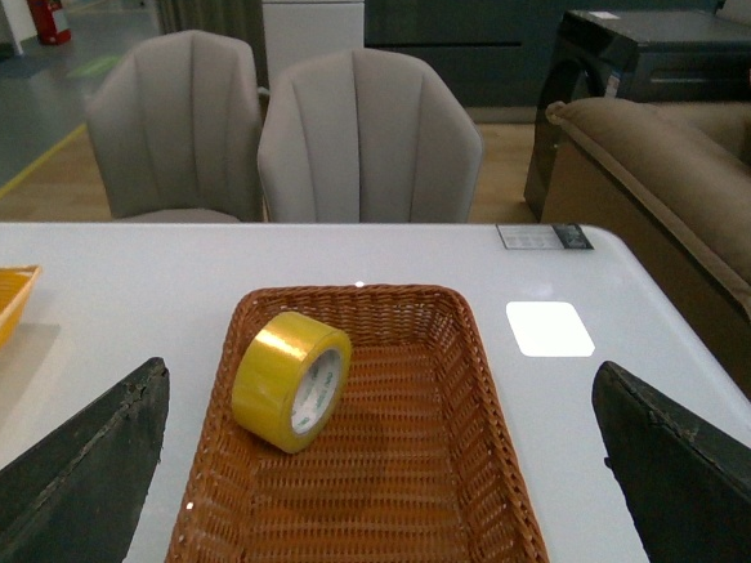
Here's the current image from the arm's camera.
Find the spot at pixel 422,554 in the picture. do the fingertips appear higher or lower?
The fingertips are higher in the picture.
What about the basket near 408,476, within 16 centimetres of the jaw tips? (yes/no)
no
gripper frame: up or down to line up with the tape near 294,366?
It's down.
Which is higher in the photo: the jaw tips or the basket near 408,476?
In the photo, the jaw tips appear higher than the basket near 408,476.
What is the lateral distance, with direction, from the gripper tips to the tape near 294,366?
Estimate: 4.5 centimetres to the left.
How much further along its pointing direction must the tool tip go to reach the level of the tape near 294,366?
That'd be 24.3 centimetres.
